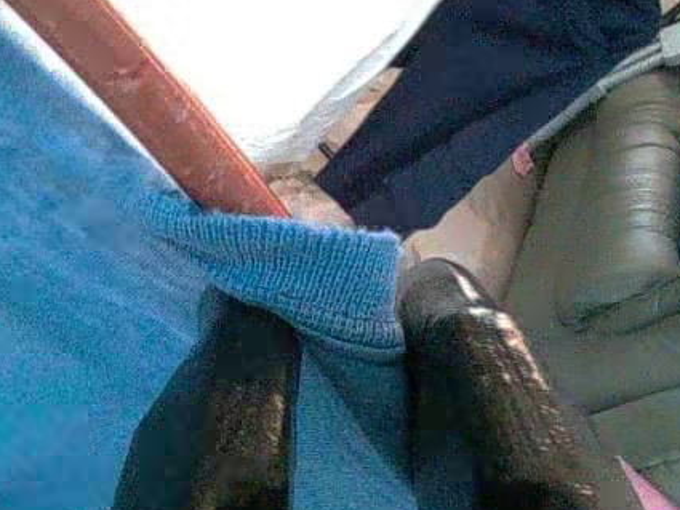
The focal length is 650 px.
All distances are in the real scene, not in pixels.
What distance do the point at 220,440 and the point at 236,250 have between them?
0.022m

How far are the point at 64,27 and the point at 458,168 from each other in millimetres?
634

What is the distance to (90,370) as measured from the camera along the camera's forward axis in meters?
0.143

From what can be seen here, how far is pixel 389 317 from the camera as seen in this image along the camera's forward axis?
0.080m

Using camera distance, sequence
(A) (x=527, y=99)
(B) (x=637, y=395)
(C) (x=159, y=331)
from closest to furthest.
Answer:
(C) (x=159, y=331) < (A) (x=527, y=99) < (B) (x=637, y=395)

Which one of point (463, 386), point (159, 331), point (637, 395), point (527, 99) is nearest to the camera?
point (463, 386)

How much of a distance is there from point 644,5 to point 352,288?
2.059 feet

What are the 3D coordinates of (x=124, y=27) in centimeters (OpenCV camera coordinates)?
(-2.5, -2.6, 7.3)

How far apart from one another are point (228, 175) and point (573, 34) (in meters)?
0.606

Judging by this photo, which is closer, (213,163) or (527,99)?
(213,163)

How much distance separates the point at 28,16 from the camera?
7.1cm

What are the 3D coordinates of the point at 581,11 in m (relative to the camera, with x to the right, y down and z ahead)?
(0.216, -0.219, 0.603)

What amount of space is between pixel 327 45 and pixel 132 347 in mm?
551

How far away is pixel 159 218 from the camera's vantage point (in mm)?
78

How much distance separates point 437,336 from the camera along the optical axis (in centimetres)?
7.6

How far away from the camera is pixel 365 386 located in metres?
0.083

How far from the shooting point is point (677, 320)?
99.7 cm

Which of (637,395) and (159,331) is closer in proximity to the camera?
(159,331)

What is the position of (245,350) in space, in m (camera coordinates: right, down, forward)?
(-0.010, 0.010, 0.069)

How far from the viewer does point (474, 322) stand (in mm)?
78

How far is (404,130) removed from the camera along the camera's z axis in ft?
2.285

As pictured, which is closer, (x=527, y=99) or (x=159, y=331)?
(x=159, y=331)
